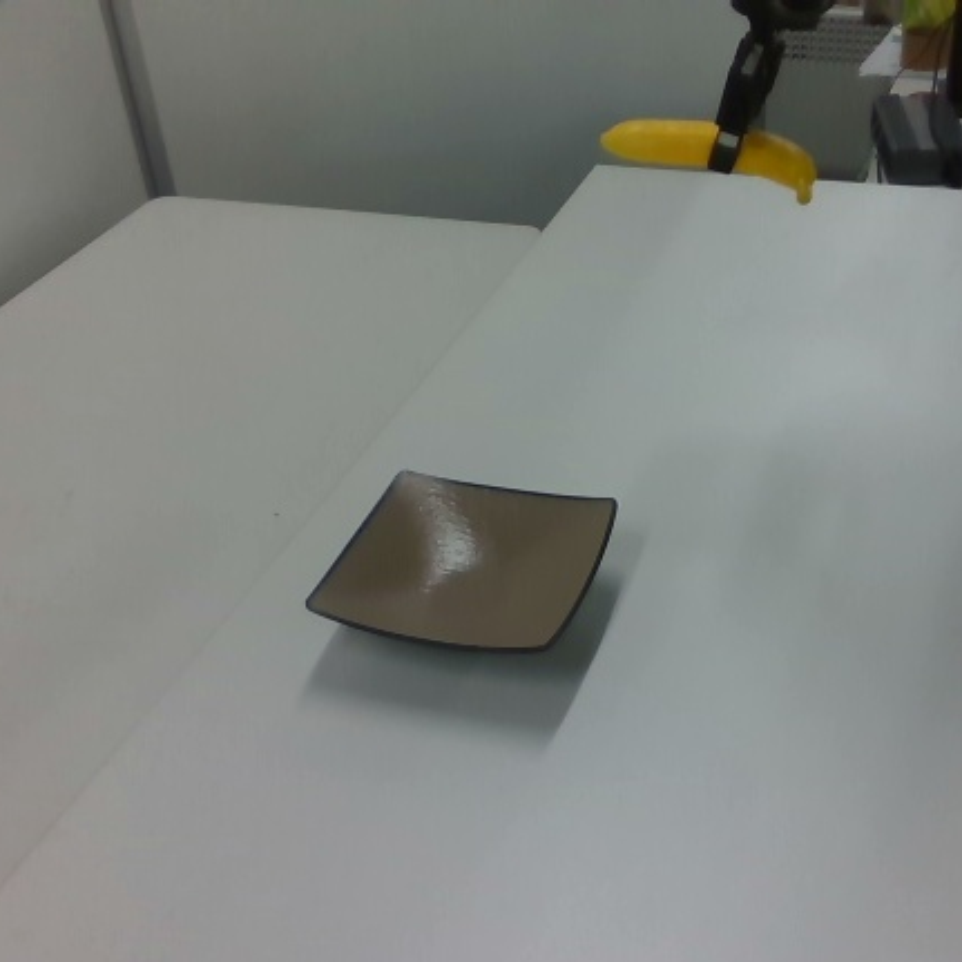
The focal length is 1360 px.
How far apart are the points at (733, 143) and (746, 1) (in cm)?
11.6
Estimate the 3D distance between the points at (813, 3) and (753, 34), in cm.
5.2
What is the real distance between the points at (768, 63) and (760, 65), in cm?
2.1
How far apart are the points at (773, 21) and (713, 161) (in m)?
0.128
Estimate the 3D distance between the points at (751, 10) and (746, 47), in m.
0.029
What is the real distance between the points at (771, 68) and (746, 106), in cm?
4.4
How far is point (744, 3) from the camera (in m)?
1.089
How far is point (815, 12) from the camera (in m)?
1.091
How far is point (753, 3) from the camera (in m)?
1.083
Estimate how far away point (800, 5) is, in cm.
107.7
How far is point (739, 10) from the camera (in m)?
1.094
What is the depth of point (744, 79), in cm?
108.7
